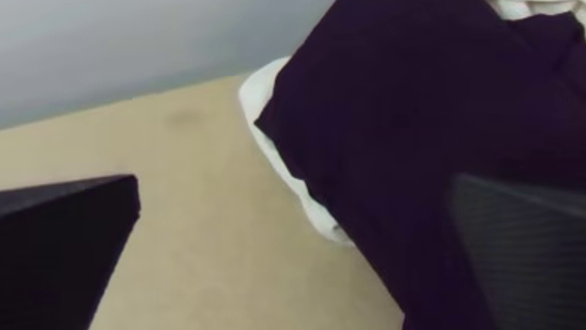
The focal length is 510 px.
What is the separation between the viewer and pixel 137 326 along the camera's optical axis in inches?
12.34

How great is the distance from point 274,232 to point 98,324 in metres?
0.137

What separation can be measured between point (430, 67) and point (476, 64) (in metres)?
0.028

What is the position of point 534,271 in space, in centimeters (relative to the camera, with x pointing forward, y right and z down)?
(7.7, 3.9, 1.9)

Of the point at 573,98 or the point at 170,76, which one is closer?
the point at 573,98

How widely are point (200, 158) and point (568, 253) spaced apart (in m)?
0.350

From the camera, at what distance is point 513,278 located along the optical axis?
0.085 meters

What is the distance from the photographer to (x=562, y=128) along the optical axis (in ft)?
0.848

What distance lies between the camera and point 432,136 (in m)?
0.262

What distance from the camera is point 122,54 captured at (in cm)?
55.8

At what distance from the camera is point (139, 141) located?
0.418 m

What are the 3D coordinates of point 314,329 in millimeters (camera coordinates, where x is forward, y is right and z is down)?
(300, 13, 101)

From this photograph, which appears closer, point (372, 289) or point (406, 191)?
point (406, 191)

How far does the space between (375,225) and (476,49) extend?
12.1 cm

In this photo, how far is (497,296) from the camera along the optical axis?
9.1cm

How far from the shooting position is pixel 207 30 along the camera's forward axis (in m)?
0.556

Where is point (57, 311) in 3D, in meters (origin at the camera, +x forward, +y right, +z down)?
(0.077, -0.039, 0.026)

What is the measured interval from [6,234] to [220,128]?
1.159ft

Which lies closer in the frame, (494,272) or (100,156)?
(494,272)

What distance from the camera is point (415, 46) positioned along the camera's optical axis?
293mm

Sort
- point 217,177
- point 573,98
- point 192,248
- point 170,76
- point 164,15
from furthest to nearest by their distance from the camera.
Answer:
point 170,76 > point 164,15 > point 217,177 > point 192,248 > point 573,98

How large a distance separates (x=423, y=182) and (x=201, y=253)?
0.166 m

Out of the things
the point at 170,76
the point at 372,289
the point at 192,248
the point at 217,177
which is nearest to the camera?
the point at 372,289
